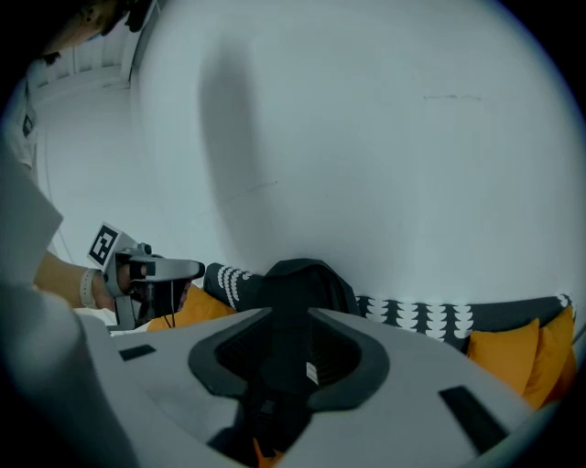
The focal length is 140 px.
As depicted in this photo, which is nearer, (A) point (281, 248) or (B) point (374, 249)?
(B) point (374, 249)

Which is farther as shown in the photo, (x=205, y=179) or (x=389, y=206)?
(x=205, y=179)

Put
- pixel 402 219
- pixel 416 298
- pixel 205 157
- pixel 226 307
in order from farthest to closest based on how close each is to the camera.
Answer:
pixel 226 307, pixel 205 157, pixel 416 298, pixel 402 219

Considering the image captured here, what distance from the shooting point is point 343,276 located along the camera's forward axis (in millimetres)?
296

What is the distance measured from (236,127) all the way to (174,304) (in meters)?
0.377

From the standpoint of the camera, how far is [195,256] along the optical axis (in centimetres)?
71.8

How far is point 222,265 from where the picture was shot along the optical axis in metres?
0.585

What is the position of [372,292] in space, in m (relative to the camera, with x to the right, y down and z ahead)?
(0.177, 0.132, 0.275)

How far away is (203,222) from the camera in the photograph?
51.1cm

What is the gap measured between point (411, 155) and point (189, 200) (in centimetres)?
72.0

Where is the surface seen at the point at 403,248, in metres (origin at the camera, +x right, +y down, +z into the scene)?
(0.191, 0.024, 0.205)

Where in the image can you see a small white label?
(311,373)

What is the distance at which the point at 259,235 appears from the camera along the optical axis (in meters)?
0.382

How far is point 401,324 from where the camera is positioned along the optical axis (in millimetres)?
220

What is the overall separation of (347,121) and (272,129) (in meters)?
0.140

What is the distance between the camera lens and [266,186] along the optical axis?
0.296m

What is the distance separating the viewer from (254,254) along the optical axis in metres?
0.433

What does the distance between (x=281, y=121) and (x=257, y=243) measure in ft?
1.029
